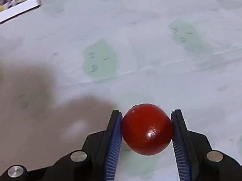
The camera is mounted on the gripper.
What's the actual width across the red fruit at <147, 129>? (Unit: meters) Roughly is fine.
0.03 m.

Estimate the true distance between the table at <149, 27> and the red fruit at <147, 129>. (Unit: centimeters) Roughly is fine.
21 cm.

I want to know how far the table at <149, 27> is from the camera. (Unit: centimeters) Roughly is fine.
30 cm.

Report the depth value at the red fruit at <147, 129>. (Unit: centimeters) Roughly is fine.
10 cm.

